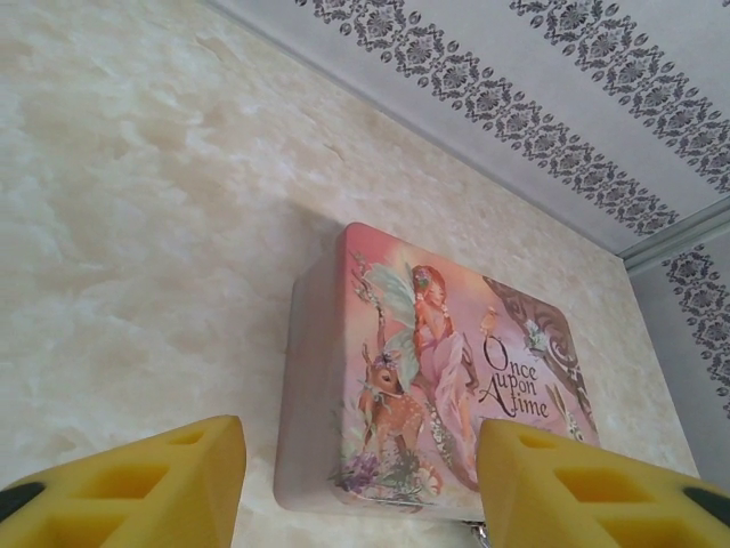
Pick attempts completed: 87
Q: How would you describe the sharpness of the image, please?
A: Slightly soft and grainy
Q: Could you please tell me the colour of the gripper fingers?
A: Yellow
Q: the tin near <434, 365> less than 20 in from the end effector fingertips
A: Yes
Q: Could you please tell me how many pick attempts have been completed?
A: 87 pick attempts have been completed.
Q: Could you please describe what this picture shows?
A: A pink box decorated with a fairy and a fawn sits on a cream marbled surface beside a patterned wall, with two yellow gripper fingers in the foreground.
